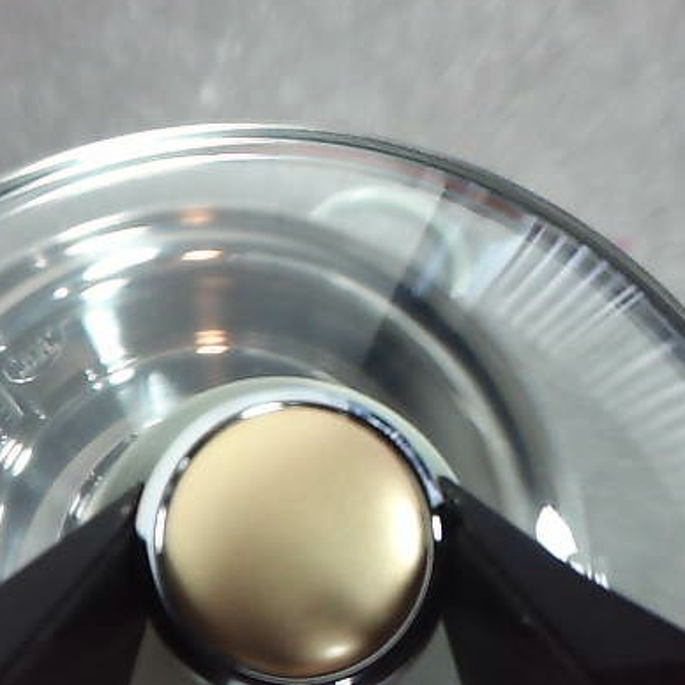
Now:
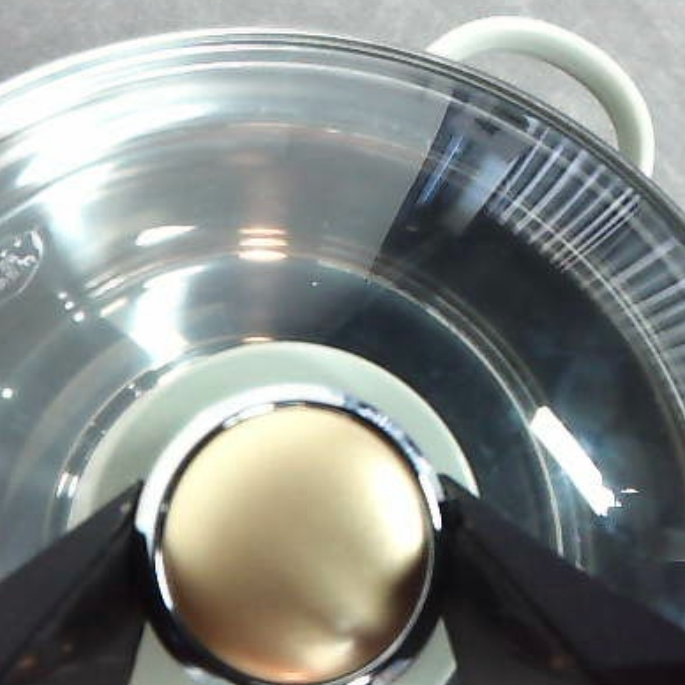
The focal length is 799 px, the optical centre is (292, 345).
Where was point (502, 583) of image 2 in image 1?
on the gripper
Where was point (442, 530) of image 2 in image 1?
moved
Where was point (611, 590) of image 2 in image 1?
on the gripper
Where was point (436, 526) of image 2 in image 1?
moved
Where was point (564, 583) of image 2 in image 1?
on the gripper
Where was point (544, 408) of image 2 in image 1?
hidden
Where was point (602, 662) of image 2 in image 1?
on the gripper
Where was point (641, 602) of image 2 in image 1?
on the gripper
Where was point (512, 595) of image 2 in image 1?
on the gripper
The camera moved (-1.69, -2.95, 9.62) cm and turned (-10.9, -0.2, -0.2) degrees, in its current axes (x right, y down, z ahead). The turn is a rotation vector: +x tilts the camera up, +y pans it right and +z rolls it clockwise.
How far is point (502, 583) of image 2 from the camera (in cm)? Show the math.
Match in image 1: it moves with the camera, so can't triangulate
Depth: about 11.4 cm
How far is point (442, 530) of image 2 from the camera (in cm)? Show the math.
Match in image 1: it moved, so can't triangulate
Depth: about 13.1 cm
